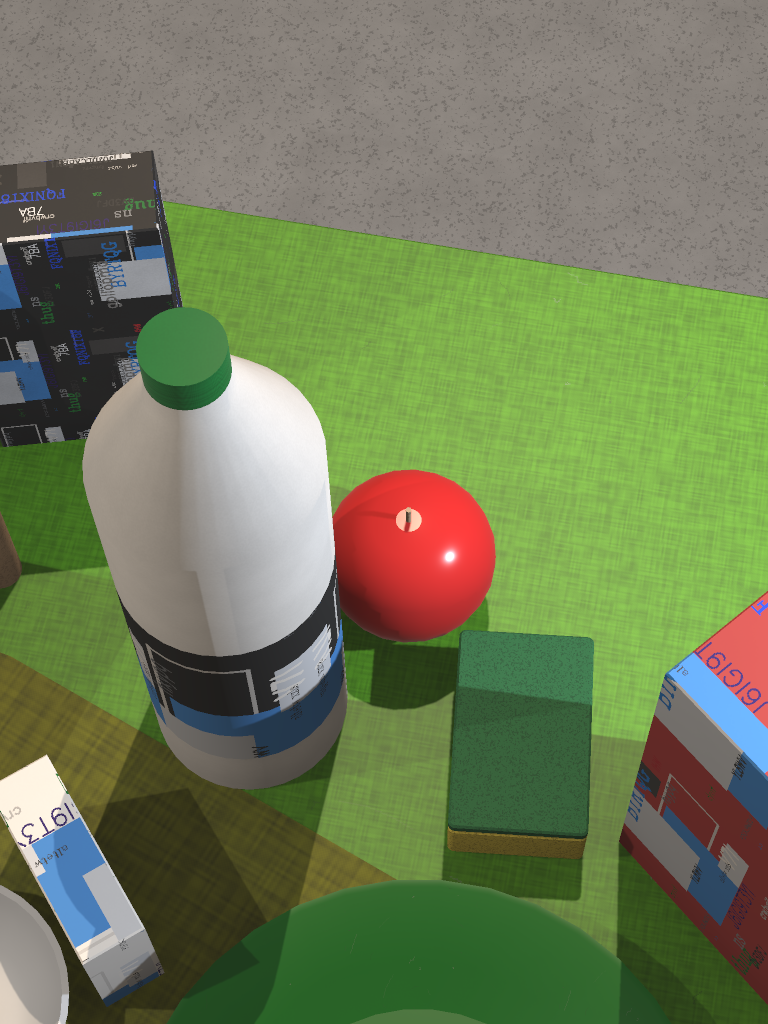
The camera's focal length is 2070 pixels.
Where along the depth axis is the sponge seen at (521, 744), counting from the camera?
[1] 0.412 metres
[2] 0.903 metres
[2]
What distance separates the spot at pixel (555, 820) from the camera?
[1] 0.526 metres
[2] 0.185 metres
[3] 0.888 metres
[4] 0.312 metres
[3]
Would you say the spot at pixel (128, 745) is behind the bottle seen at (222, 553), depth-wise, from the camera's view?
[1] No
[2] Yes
[2]
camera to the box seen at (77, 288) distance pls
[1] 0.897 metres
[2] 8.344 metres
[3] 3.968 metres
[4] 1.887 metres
[1]
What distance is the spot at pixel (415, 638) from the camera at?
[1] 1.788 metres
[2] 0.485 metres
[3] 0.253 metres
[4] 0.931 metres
[4]
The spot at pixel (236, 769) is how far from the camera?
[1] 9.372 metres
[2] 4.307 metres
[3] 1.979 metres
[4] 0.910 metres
[4]
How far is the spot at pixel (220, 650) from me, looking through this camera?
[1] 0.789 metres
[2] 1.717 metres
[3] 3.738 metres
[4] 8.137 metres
[1]
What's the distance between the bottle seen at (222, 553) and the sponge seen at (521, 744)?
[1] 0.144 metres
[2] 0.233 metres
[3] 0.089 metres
[2]
